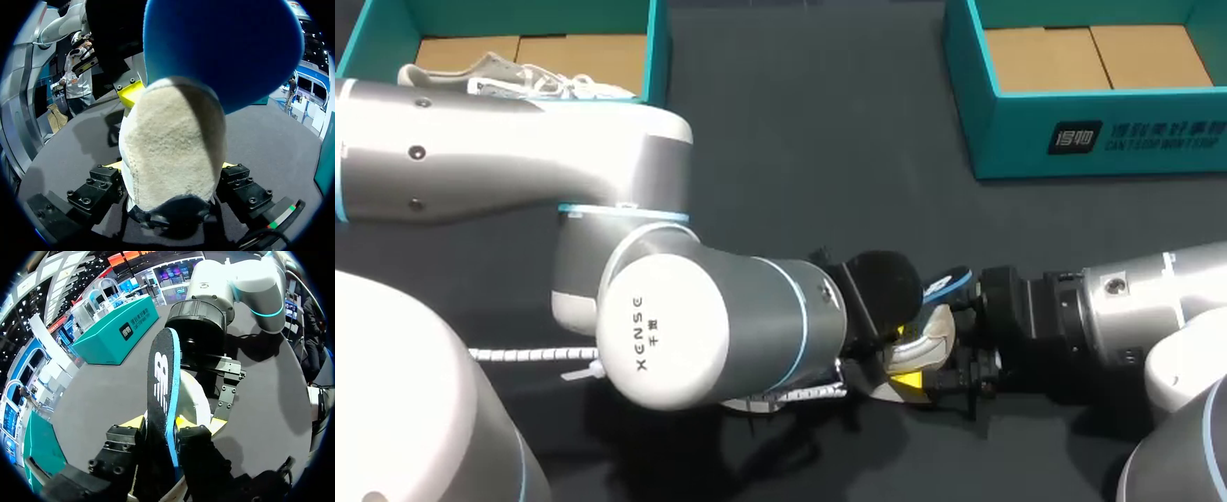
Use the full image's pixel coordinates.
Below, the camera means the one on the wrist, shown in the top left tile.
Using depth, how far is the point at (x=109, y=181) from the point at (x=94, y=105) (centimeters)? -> I'd say 49.8 centimeters.
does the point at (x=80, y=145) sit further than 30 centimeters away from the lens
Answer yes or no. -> No.
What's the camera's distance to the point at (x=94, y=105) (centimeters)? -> The depth is 43.4 centimeters.
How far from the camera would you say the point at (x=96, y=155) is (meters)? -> The depth is 0.160 meters.
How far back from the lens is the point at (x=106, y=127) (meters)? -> 0.251 meters, roughly.
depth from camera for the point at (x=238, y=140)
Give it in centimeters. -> I'd estimate 19.4 centimeters.
